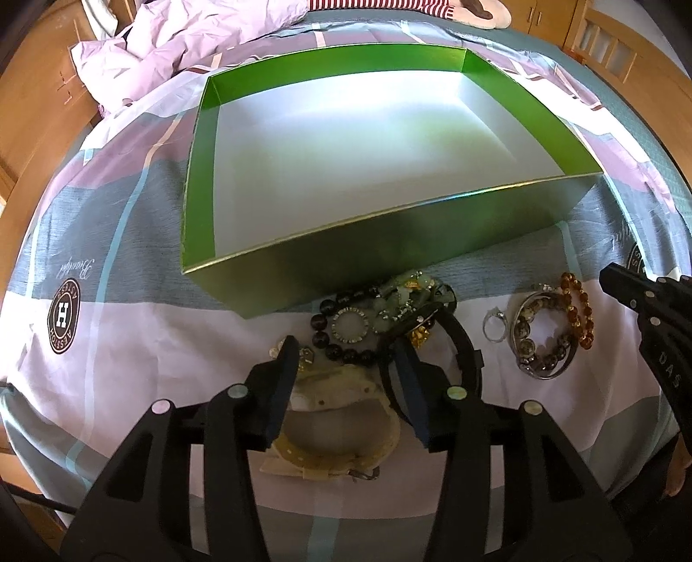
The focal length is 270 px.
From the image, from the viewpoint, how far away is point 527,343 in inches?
5.29

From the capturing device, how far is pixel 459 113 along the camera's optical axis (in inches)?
9.31

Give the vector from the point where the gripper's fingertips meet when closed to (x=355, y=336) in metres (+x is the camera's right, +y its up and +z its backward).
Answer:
(0.006, 0.000, -0.019)

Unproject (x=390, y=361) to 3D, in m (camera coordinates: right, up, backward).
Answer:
(0.023, -0.045, -0.134)

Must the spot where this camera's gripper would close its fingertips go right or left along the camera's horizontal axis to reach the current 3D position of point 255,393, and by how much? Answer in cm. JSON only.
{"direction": "left", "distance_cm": 3.0}

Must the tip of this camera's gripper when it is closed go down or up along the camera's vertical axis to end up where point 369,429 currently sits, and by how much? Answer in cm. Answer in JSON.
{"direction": "down", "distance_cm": 4.9}

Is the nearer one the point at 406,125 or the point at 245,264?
the point at 245,264

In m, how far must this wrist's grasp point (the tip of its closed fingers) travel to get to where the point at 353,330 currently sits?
0.02

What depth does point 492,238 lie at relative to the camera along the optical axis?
156 mm

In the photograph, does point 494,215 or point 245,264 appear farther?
point 494,215

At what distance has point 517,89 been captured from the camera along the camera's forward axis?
0.532 feet

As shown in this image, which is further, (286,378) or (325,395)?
(325,395)

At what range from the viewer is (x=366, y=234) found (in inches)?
4.17

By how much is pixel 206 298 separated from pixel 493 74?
1.072 feet

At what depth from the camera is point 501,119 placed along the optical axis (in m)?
0.20

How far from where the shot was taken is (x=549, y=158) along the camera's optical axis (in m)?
0.17

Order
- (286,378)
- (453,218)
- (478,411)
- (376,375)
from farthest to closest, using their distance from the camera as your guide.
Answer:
(376,375) → (453,218) → (286,378) → (478,411)

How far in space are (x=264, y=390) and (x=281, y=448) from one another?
61 millimetres

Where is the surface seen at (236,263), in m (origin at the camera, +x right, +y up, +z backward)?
(-0.042, 0.004, -0.096)

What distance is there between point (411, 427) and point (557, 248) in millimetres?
181

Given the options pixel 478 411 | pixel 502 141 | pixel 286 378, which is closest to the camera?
pixel 478 411

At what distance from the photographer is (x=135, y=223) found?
187 millimetres

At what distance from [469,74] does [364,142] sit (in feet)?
0.54

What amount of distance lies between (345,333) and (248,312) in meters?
0.06

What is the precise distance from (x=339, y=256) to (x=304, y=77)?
200mm

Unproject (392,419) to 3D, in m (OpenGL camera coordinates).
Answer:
(0.025, -0.075, -0.123)

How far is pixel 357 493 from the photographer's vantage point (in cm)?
11.1
